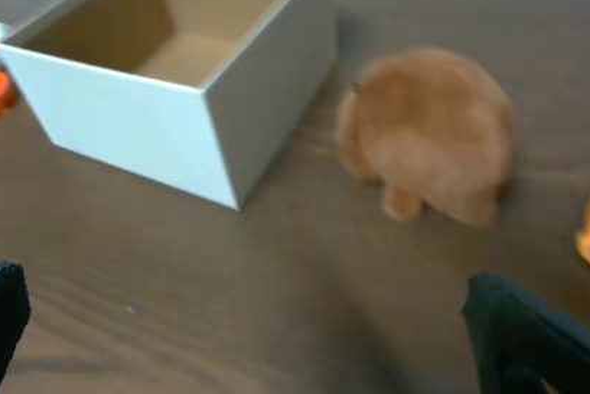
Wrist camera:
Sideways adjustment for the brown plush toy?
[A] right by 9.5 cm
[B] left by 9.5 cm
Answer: [A] right by 9.5 cm
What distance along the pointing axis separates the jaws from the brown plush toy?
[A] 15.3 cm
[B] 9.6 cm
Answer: [A] 15.3 cm
